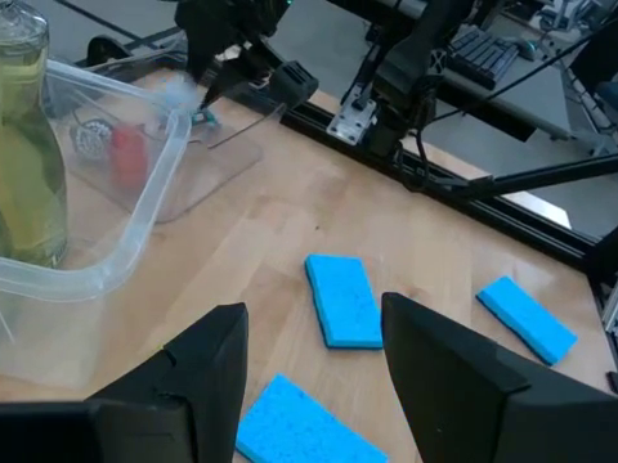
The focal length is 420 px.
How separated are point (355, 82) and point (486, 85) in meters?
0.361

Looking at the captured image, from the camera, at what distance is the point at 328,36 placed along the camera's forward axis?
3849mm

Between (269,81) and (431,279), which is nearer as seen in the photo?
(269,81)

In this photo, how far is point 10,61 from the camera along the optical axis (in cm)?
20.6

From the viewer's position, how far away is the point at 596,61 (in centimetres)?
389.6

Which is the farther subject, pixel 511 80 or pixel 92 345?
pixel 511 80

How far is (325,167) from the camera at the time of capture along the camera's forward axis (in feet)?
1.973

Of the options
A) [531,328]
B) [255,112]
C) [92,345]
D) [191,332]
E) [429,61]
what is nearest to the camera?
[191,332]

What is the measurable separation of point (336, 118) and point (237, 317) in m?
0.625

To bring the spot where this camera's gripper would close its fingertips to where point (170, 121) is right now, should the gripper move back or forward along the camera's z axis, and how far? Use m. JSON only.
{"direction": "forward", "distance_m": 0.187}

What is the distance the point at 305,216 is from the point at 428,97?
245 millimetres

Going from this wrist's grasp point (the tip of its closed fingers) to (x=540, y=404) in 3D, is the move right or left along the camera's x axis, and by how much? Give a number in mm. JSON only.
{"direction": "right", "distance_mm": 29}

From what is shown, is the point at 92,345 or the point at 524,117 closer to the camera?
the point at 92,345

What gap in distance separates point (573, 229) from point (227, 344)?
0.757 metres

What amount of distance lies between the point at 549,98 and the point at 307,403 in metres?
1.016

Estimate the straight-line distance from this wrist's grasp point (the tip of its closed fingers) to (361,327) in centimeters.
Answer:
29.4

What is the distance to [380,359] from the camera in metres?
0.392

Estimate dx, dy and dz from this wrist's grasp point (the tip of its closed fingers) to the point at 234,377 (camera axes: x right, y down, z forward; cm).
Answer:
(-1.6, 1.0, -2.6)

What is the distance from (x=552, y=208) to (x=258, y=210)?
1.839ft

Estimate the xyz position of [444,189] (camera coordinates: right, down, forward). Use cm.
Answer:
(19.8, -6.1, 63.4)

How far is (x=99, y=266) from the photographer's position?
7.12 inches

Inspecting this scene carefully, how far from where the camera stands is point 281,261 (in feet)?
1.433

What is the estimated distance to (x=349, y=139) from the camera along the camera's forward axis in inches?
25.40

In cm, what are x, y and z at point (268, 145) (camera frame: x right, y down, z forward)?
(-5.9, -12.1, 58.8)

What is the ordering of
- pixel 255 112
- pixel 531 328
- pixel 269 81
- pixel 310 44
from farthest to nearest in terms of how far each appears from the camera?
pixel 310 44 > pixel 255 112 > pixel 531 328 > pixel 269 81

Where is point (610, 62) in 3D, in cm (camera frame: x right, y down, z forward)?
(258.1, -145.5, 380.6)

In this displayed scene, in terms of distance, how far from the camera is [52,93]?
28.9cm
